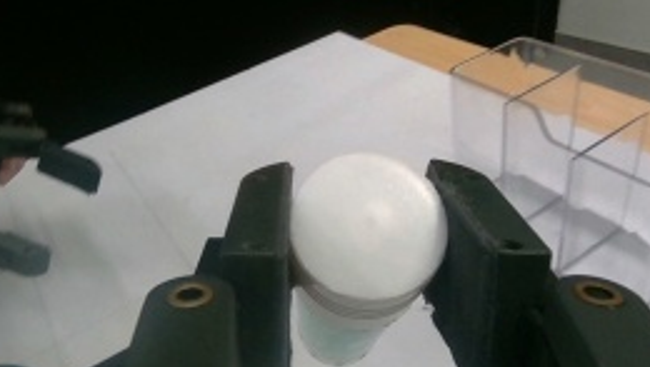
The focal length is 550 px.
Q1. Tell me how far into the scene point [613, 328] sits, measured from the camera.
A1. 2.5 inches.

Q2. Which one is closer up, point [268, 300] or point [453, 33]?
A2. Point [268, 300].

Q3. What's the distance from my viewpoint to the bottle?
A3. 3.4 inches.

